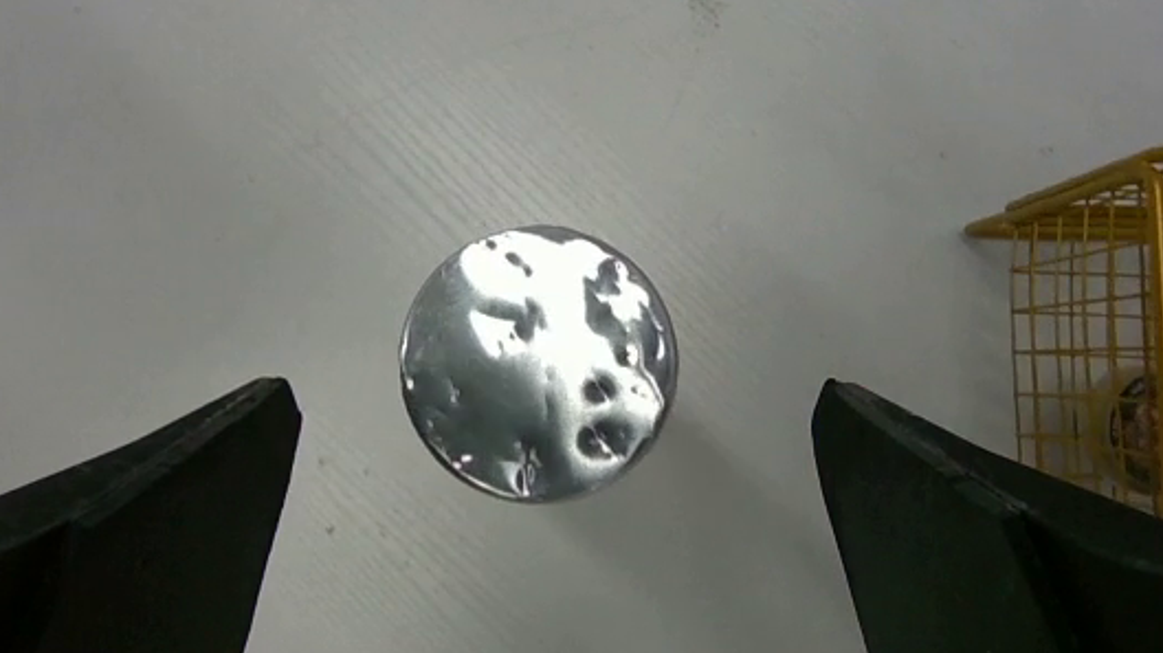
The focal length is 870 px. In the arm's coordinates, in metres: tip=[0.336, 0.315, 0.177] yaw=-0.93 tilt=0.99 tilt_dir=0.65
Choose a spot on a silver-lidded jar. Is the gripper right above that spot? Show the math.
Silver-lidded jar: at (539, 350)
Spot straight below the gripper: (554, 396)
Offset right in the picture ≈ -0.003 m
Offset up in the picture ≈ 0.008 m
Picture right, in the arm's axes = (cos(yaw), sin(yaw)) = (cos(-0.93), sin(-0.93)) = (0.598, -0.802)
Picture up, in the arm's axes = (-sin(yaw), cos(yaw)) = (0.802, 0.598)
Move = offset right · picture right + offset up · picture up = -0.003 · (0.598, -0.802) + 0.008 · (0.802, 0.598) = (0.005, 0.007) m
Goal = tip + move = (0.336, 0.315) + (0.005, 0.007) = (0.341, 0.322) m
Length of the move = √(0.005² + 0.007²) = 0.009 m
Lined up (within 0.02 m)? 0.009 < 0.02, so yes
